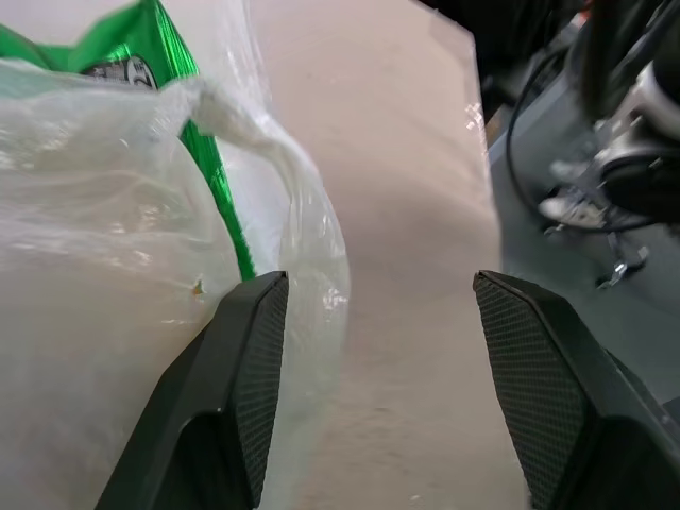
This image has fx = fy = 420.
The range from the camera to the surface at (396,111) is 34.5 centimeters.
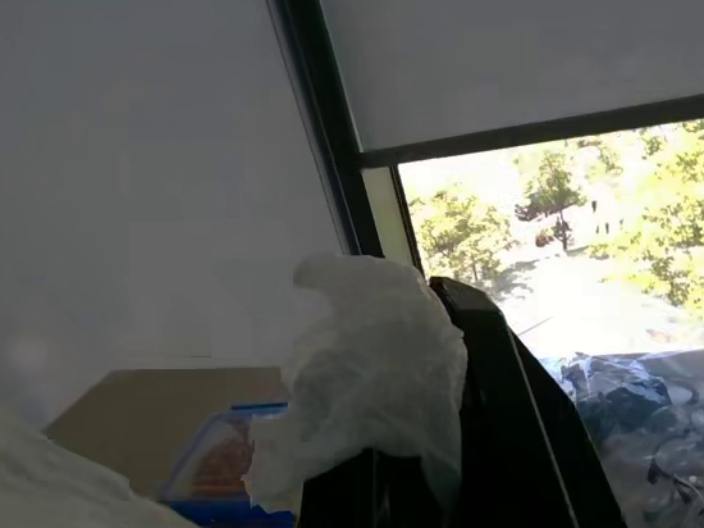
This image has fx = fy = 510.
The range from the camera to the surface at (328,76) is 87.7 centimeters.
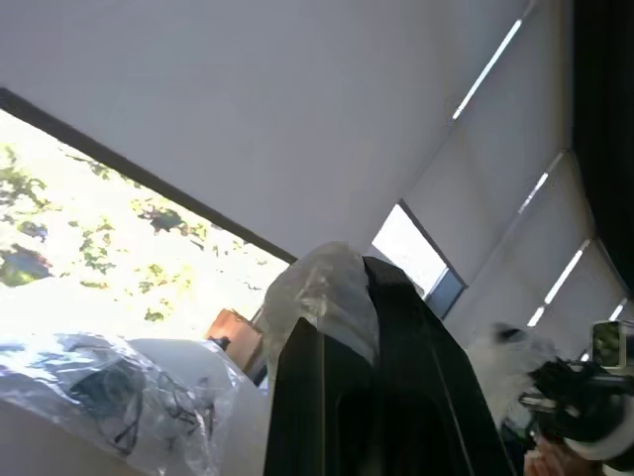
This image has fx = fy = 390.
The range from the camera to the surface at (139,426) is 47.4 centimeters.
